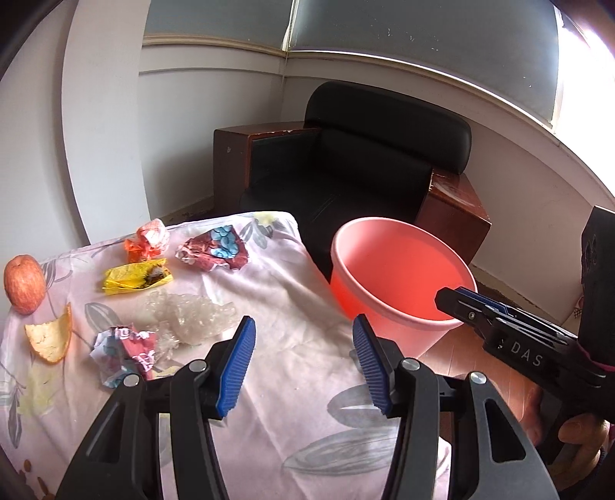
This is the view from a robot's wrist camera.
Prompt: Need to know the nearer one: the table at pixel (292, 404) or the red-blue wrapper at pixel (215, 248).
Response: table

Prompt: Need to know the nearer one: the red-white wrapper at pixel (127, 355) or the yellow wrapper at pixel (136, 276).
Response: red-white wrapper

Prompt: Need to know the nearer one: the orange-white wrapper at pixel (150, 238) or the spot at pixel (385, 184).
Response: orange-white wrapper at pixel (150, 238)

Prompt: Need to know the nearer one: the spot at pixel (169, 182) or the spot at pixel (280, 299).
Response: spot at pixel (280, 299)

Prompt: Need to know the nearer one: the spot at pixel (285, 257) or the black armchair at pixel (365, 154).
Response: spot at pixel (285, 257)

